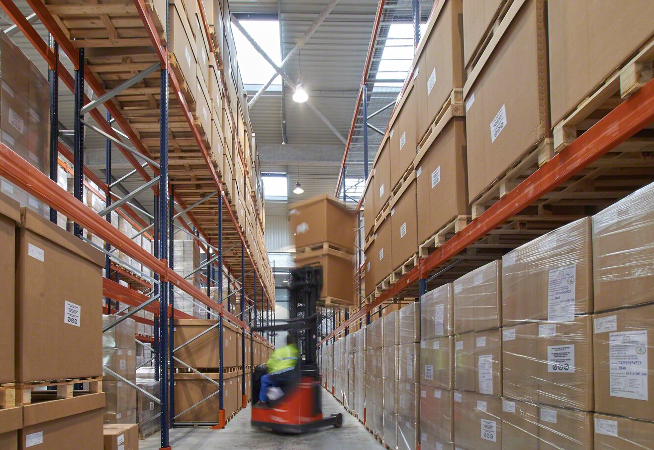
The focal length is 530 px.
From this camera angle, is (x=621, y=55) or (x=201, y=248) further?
(x=201, y=248)

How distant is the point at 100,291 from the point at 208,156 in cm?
367

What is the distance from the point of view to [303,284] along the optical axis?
358 inches

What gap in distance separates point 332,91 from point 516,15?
12832 millimetres

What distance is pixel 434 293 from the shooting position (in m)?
4.93

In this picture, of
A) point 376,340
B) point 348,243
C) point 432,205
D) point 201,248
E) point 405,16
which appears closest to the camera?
point 432,205

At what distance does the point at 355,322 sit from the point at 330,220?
3.38m

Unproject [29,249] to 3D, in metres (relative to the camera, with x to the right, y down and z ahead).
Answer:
(-1.64, 0.13, 2.79)

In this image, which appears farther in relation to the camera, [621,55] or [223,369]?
[223,369]

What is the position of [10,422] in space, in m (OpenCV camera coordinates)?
(-1.59, 0.99, 2.50)

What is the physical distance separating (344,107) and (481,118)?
13220 mm

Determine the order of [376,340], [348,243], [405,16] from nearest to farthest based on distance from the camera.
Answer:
1. [376,340]
2. [348,243]
3. [405,16]

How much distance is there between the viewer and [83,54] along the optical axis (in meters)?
4.92

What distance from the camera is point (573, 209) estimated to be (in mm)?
3958

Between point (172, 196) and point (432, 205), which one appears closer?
point (432, 205)

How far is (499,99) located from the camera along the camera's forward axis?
11.9 ft

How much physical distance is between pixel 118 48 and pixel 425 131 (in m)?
3.10

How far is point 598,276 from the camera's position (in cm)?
254

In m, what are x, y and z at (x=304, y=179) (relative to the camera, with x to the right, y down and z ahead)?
(-1.00, -1.90, 22.36)

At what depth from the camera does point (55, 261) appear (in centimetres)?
312

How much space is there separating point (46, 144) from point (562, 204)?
3.83 m

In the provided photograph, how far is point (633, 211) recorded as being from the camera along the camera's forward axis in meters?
2.31

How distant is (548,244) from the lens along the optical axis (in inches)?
119
